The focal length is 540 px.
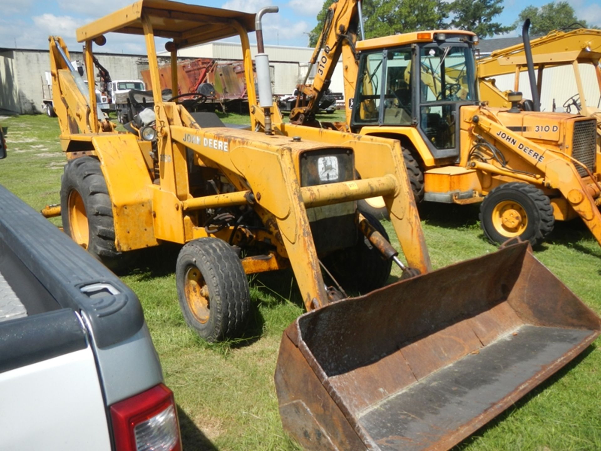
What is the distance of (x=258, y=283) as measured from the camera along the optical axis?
16.1 feet

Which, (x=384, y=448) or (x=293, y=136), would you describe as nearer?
(x=384, y=448)

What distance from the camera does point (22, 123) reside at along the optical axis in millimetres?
23391

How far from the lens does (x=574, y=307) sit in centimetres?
373

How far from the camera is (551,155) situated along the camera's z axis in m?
6.35

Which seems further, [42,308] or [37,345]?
[42,308]

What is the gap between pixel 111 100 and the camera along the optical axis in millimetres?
16953

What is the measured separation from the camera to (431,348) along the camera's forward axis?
3463 millimetres

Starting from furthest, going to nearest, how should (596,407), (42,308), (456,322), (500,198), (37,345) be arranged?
(500,198)
(456,322)
(596,407)
(42,308)
(37,345)

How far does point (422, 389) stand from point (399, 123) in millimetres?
5013

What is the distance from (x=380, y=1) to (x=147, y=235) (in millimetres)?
49569

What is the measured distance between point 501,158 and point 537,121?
63cm

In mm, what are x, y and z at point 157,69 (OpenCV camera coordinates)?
(-1107, -1211, 4195)

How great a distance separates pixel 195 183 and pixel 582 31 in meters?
6.58

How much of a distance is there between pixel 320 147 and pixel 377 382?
5.13ft

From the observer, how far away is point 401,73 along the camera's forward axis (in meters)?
7.39

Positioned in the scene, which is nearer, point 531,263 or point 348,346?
point 348,346

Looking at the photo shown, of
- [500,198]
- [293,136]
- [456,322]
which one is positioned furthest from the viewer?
[500,198]

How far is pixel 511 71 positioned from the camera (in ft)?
30.5

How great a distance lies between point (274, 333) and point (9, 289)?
2.14 metres

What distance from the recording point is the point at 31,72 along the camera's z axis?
2881 cm

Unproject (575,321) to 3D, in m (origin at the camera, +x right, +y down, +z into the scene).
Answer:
(1.90, 0.66, 3.73)

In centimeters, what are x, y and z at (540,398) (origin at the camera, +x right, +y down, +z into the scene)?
(143, 103, 323)
